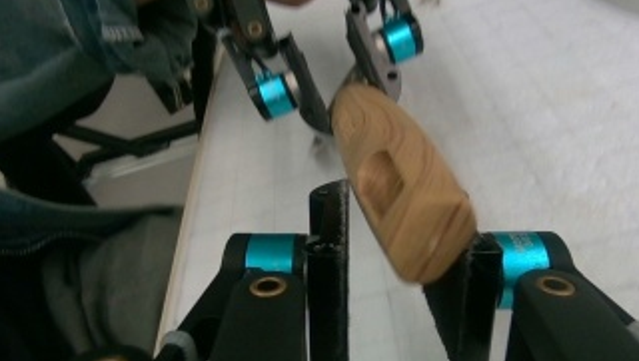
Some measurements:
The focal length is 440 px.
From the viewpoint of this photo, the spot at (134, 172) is 149.0 cm away.
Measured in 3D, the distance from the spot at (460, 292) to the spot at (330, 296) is 2.4 cm.
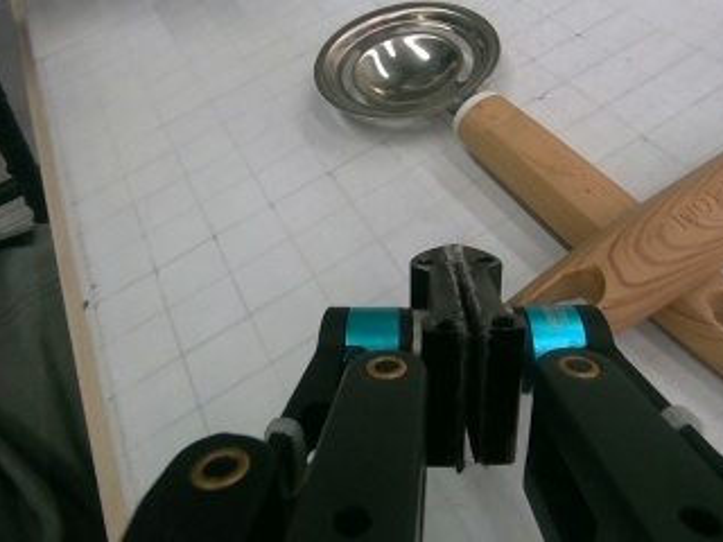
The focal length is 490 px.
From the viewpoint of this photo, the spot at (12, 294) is 30.0 cm away.
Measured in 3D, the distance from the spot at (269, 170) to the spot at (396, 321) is 13.0 cm.
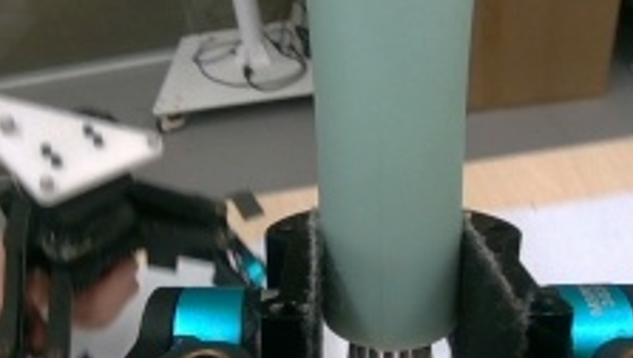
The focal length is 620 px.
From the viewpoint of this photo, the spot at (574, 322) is 7.6 cm away.
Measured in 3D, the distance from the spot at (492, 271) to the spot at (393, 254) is 1.4 cm.
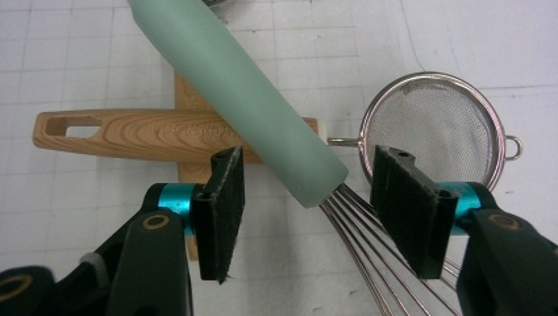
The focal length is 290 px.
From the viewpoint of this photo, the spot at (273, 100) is 10.1 cm away.
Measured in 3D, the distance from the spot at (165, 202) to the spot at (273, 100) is 4.9 cm.
